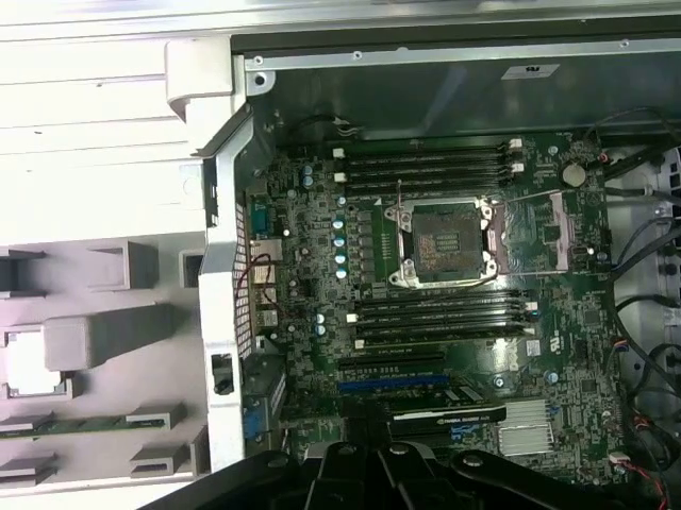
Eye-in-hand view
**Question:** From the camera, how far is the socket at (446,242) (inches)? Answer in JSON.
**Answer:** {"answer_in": 14.1}

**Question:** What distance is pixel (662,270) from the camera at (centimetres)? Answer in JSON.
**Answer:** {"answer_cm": 37.7}

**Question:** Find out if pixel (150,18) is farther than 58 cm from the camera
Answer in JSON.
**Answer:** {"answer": false}

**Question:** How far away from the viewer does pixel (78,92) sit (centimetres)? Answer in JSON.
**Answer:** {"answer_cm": 37.6}

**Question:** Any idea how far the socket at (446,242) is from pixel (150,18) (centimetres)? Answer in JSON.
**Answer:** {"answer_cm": 33.6}

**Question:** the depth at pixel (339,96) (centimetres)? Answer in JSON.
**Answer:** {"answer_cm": 26.3}

